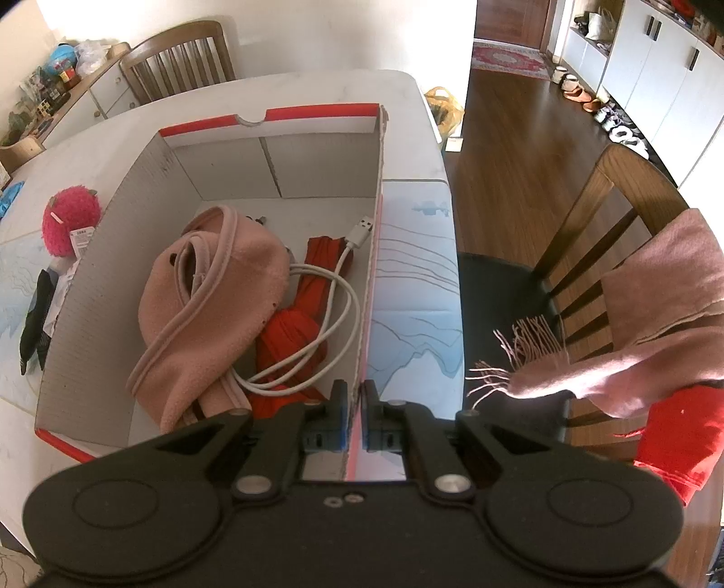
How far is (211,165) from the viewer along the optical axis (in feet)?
0.936

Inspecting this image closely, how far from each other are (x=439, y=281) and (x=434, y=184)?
115 mm

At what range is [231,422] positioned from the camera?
0.262 feet

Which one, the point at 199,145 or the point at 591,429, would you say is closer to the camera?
the point at 199,145

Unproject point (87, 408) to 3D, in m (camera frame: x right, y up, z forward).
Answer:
(-0.197, -0.072, 0.182)

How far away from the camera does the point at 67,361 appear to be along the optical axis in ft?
0.556

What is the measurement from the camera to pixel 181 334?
0.204 metres

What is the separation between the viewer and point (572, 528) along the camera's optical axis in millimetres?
39

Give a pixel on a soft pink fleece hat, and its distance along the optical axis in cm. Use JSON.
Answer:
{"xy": [213, 294], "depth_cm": 20.5}

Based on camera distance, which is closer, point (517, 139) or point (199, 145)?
point (199, 145)

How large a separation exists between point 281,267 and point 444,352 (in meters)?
0.134

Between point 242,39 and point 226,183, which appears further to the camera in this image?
point 242,39

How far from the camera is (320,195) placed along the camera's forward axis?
0.319 metres

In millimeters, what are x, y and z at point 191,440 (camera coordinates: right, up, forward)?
(-40, -32, 71)

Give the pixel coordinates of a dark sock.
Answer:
(34,317)

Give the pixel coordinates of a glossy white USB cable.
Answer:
(335, 290)

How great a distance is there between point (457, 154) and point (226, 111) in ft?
3.926

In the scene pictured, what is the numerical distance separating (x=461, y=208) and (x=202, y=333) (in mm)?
1195

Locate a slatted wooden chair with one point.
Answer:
(602, 217)

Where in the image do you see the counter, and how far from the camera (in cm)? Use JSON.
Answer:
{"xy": [317, 91], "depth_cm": 41.9}

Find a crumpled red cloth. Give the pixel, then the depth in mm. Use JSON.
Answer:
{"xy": [290, 335], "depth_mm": 219}

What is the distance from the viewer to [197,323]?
0.671 ft

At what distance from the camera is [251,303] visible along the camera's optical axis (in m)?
0.214
